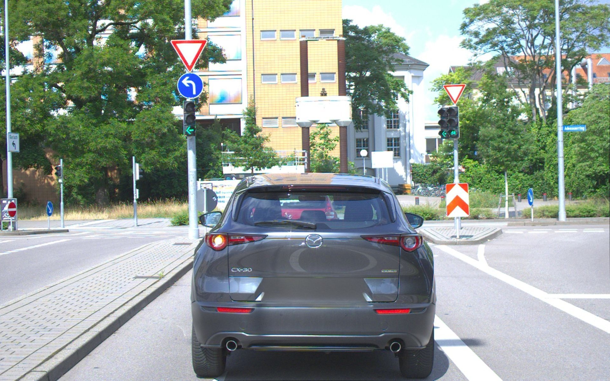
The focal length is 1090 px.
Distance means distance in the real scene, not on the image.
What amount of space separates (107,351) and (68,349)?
1.67ft

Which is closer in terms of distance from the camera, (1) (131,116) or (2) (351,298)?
(2) (351,298)

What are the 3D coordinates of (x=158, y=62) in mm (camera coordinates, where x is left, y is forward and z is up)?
(8776, 66208, 7531)

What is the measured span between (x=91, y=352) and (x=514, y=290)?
7.52 metres

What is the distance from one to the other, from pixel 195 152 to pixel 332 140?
15.4 metres

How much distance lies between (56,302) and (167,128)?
2053 inches

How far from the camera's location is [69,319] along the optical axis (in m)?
10.6

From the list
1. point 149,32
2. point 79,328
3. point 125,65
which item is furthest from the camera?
point 149,32

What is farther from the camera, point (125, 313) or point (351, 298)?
point (125, 313)

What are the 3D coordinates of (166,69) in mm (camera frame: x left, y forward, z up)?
(8269, 65773, 7062)

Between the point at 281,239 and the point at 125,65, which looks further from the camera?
the point at 125,65

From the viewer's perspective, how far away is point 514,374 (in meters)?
8.45

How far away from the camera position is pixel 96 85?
203 ft

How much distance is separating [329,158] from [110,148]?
1812 centimetres

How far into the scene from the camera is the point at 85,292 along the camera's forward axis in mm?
13139

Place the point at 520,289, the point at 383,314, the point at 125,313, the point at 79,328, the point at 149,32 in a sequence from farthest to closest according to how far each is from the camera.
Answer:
the point at 149,32 → the point at 520,289 → the point at 125,313 → the point at 79,328 → the point at 383,314

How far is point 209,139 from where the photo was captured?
71.0 metres

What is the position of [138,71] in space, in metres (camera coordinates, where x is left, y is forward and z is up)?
(9.54, 63.12, 6.61)

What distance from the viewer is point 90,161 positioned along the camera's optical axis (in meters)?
62.9

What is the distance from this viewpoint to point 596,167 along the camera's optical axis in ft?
187

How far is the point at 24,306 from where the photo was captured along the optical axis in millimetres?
11666

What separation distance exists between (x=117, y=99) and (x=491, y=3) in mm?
30037

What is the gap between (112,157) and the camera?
62.5 metres
